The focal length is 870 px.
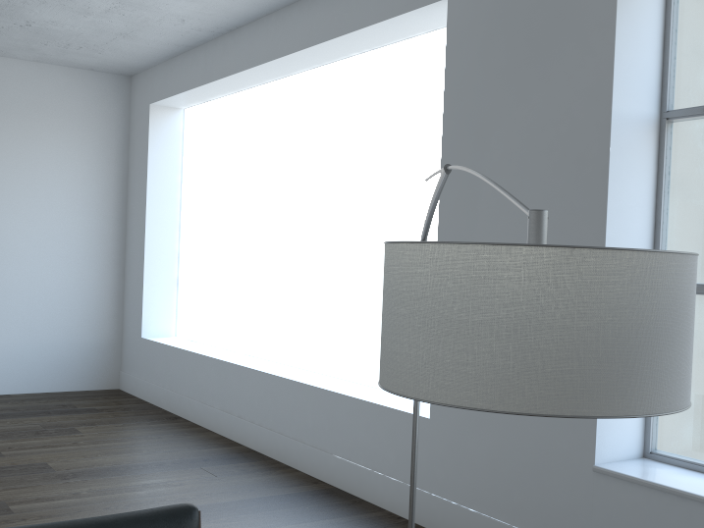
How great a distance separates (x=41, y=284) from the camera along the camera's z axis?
862 cm

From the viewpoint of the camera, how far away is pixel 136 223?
878 cm

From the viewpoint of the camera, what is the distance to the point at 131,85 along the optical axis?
9.04m

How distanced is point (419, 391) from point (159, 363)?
734cm

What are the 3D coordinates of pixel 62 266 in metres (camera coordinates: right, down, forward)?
(-2.87, 0.03, 8.72)

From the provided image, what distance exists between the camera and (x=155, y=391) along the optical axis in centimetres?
817

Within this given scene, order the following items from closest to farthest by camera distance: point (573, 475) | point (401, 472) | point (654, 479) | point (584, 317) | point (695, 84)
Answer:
1. point (584, 317)
2. point (654, 479)
3. point (573, 475)
4. point (401, 472)
5. point (695, 84)

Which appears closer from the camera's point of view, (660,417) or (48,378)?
(48,378)

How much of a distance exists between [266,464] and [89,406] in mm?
2666

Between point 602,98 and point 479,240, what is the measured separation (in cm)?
99

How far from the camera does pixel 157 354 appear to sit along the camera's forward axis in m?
8.19

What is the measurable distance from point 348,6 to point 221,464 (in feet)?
10.4

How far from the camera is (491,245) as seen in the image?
1.04 m

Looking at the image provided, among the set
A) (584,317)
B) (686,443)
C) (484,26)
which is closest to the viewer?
(584,317)

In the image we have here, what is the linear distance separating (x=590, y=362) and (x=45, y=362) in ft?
27.5

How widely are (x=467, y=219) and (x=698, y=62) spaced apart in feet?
39.9

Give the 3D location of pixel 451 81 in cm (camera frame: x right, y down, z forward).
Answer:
(53, -97, 466)

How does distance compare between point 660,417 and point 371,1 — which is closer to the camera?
point 371,1

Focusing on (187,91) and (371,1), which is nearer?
(371,1)

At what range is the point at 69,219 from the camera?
874cm

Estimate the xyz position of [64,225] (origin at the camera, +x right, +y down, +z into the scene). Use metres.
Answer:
(-2.85, -0.38, 8.72)

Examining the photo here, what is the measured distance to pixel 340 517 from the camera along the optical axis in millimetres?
4828

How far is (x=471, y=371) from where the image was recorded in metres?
1.04
